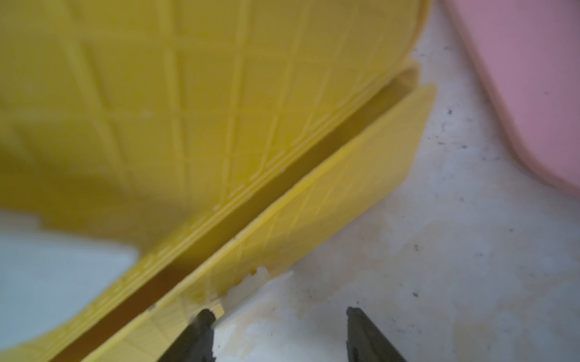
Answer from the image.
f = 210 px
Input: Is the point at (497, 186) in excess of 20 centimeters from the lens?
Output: no
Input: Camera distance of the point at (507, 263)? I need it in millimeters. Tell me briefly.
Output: From where the picture was taken, the point at (507, 263) is about 93 millimeters away.
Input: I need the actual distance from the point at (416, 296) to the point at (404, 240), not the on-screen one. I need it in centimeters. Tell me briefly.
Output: The estimated distance from the point at (404, 240) to the point at (416, 296) is 2.4 centimeters.
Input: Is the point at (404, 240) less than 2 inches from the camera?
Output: no
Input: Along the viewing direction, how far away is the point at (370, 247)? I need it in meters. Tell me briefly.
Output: In this image, the depth of the point at (370, 247) is roughly 0.113 meters.
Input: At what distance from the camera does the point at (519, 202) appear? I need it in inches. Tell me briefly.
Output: Measured from the camera, the point at (519, 202) is 3.8 inches away.
